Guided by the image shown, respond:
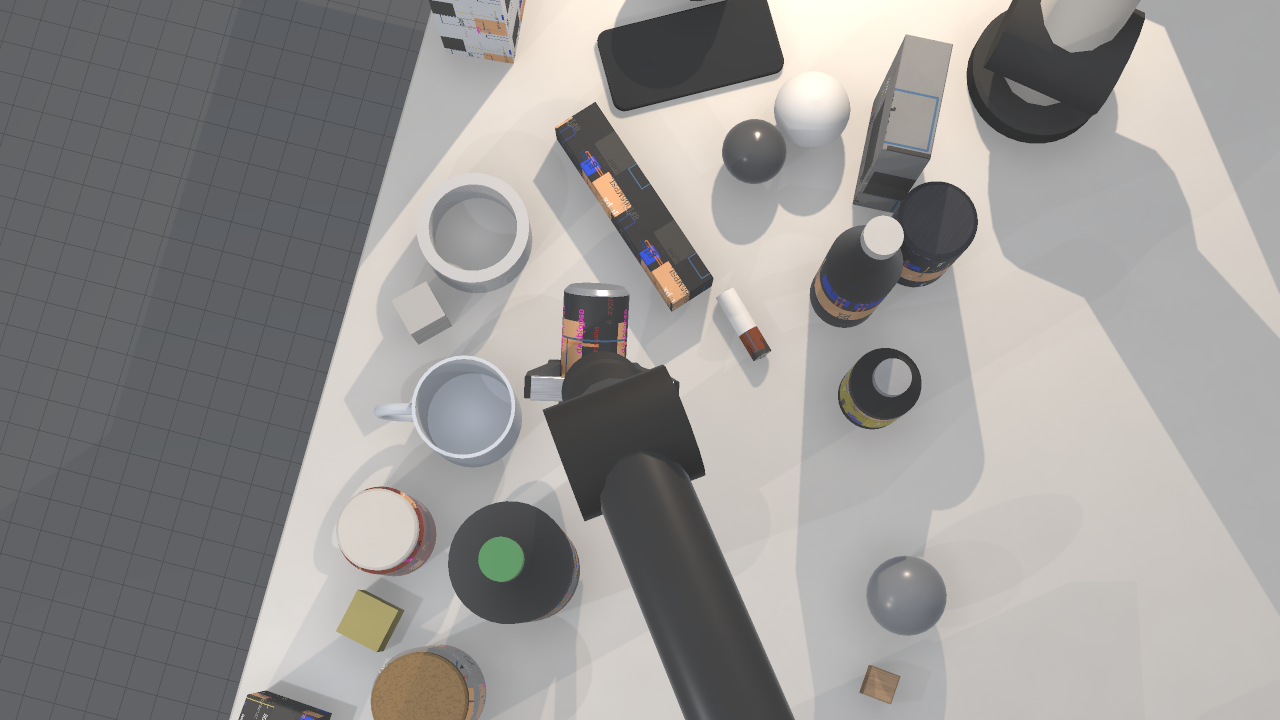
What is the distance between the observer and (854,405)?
4.456 feet

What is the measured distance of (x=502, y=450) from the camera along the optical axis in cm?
138.1

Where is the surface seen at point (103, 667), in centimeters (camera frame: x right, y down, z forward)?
(-71.8, 41.1, 218.1)

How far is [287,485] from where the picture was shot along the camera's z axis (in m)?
2.219

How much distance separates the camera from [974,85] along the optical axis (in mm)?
1442

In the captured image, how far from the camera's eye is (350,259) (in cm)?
226.7

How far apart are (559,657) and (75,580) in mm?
1064

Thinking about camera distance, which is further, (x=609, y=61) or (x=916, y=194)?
(x=609, y=61)

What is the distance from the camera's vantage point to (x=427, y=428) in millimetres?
1406

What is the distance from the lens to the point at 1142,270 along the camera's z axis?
1.446 meters

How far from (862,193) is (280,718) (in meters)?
0.656

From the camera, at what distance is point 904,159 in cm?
129.2

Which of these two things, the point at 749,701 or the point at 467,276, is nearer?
the point at 749,701

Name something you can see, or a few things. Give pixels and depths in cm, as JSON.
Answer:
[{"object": "can", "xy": [934, 230], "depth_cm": 132.5}, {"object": "ball", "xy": [754, 151], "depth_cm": 140.2}]

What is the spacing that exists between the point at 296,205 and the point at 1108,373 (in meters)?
1.250

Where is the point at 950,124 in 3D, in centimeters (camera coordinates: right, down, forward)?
(27.9, -21.2, 146.5)

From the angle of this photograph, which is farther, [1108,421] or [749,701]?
[1108,421]

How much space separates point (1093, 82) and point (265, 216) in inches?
51.10
